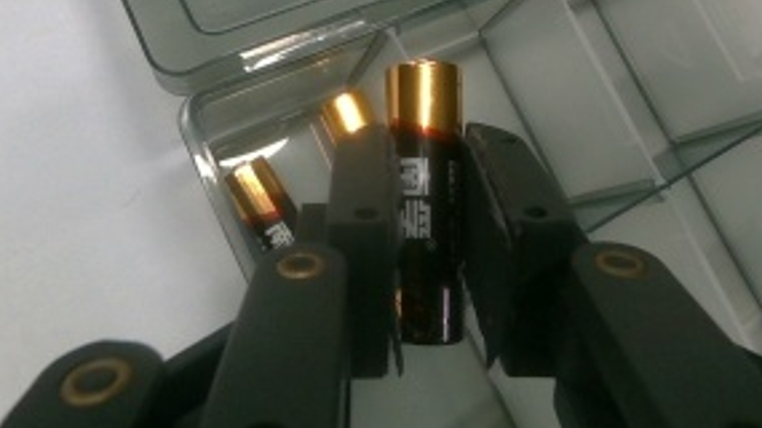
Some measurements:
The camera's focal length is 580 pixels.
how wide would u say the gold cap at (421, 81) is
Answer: 0.5 inches
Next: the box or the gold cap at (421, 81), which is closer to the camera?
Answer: the gold cap
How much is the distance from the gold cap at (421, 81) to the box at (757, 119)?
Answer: 4.9 inches
